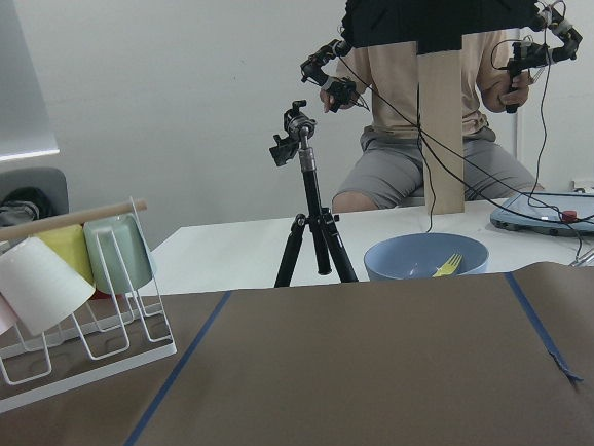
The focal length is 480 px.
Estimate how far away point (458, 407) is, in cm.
42.3
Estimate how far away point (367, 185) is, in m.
1.432
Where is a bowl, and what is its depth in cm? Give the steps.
Pixel: (409, 256)
Edge pixels: (364, 259), (487, 251)
Span in the image = sqrt((487 - 364)^2 + (259 - 251)^2) = 123 px
True span ≈ 19.6 cm
Distance from the camera = focal length * true span / span in the image = 480 * 19.6 / 123 = 76.5 cm
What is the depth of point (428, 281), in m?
0.662
